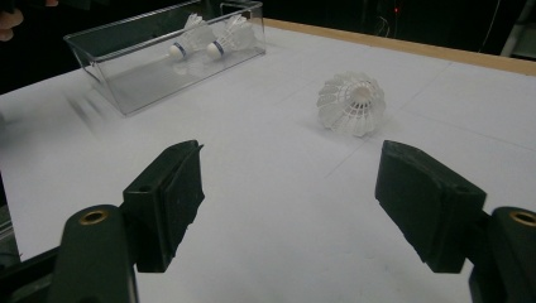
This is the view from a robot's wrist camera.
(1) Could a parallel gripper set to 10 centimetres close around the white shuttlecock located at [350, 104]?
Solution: yes
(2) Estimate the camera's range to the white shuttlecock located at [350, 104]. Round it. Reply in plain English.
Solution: The depth of the white shuttlecock located at [350, 104] is 26 centimetres.
